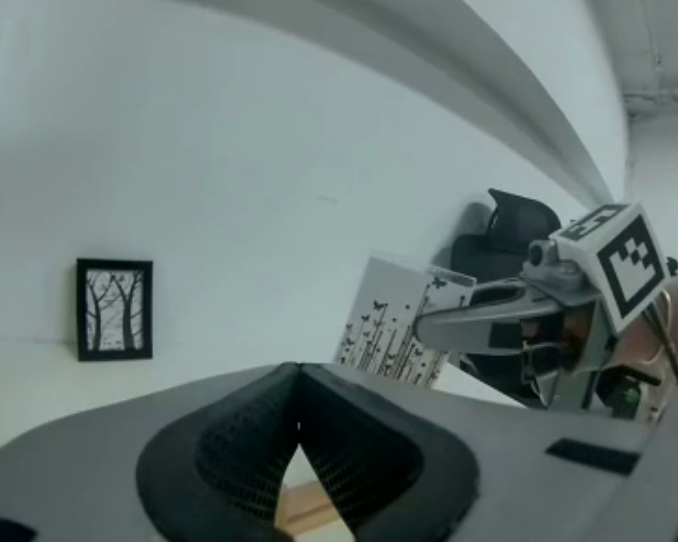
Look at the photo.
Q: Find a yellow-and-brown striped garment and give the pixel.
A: Not in frame
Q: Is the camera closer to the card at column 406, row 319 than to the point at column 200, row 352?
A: Yes
